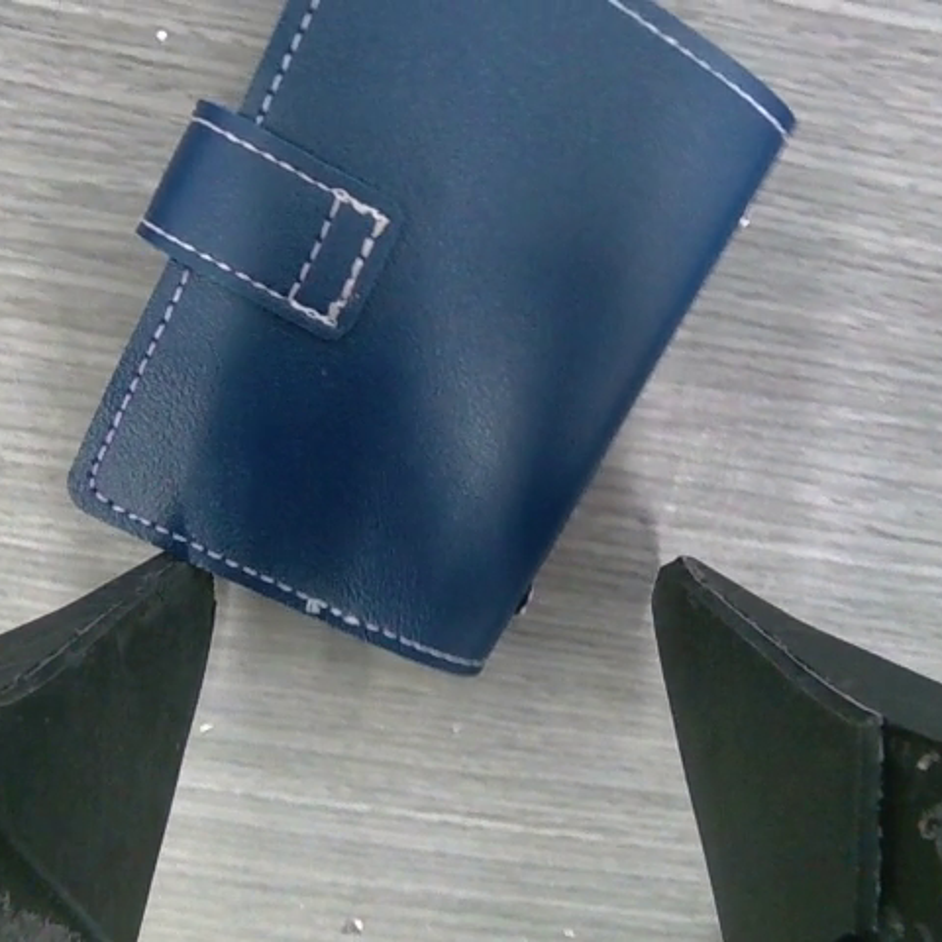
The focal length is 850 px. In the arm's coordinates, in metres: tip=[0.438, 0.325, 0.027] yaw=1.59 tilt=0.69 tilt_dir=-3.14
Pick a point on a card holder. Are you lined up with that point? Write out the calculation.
Card holder: at (440, 226)
Where the gripper would land if it went straight down: (430, 570)
Error right in the image ≈ 0.001 m
Error up in the image ≈ 0.056 m
Image right, in the arm's axes = (cos(yaw), sin(yaw)) = (cos(1.59), sin(1.59)) = (-0.019, 1.000)
Image up, in the arm's axes = (-sin(yaw), cos(yaw)) = (-1.000, -0.019)
Move = error right · image right + error up · image up = 0.001 · (-0.019, 1.000) + 0.056 · (-1.000, -0.019) = (-0.056, 0.000) m
New position = tip + move = (0.438, 0.325) + (-0.056, 0.000) = (0.382, 0.325) m
Distance to move = √((-0.056)² + 0.000²) = 0.056 m
Lined up (within 0.02 m)? 0.056 ≥ 0.02, so no
